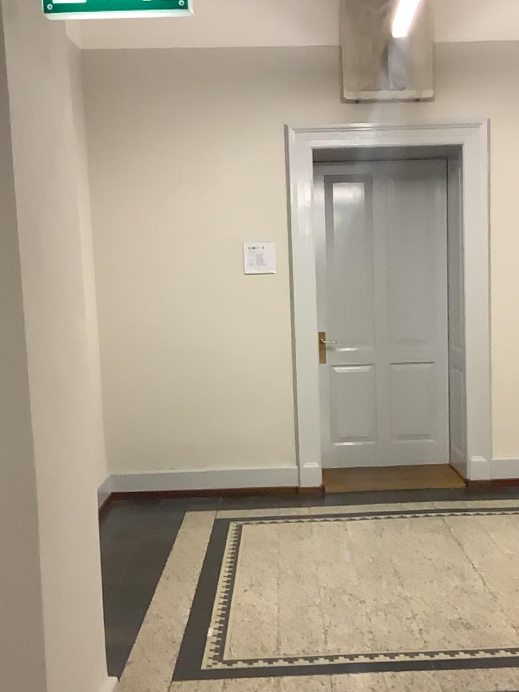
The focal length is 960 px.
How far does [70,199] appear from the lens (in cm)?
297

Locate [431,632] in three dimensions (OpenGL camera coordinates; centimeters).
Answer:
(71, -119, -389)

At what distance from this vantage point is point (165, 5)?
7.96ft

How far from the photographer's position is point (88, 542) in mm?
2882

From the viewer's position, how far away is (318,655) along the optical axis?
3712mm

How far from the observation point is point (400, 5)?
4804 mm

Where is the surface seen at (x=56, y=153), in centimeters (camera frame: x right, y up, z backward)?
(-58, 55, -283)

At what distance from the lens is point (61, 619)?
2629mm

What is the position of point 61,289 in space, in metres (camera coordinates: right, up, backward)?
(-0.57, 0.16, -2.82)

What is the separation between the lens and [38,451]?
2589mm

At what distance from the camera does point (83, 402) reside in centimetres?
294

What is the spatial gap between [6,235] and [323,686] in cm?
201

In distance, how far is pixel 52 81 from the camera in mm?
2811
